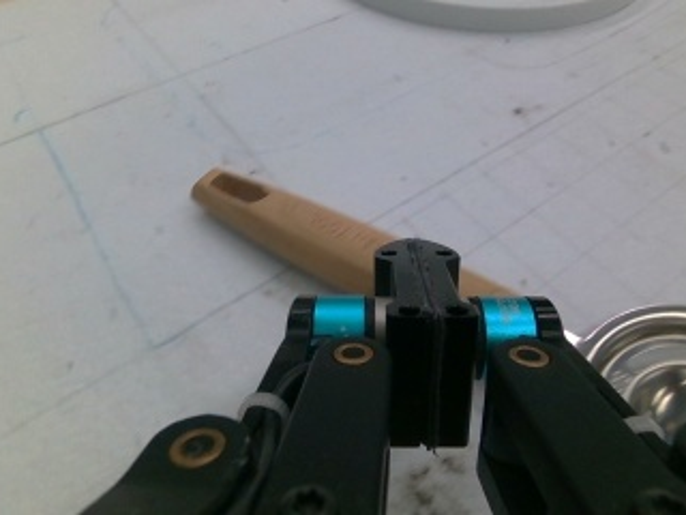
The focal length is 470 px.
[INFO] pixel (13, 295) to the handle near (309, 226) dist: 9.8 cm
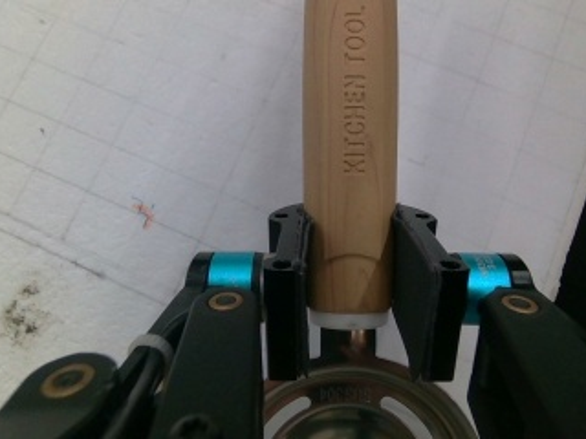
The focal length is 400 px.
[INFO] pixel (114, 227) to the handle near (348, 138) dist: 10.0 cm
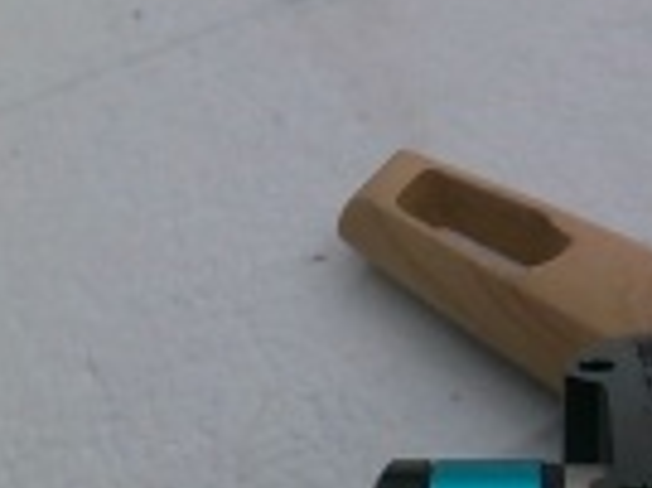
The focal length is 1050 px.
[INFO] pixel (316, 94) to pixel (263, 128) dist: 1.0 cm
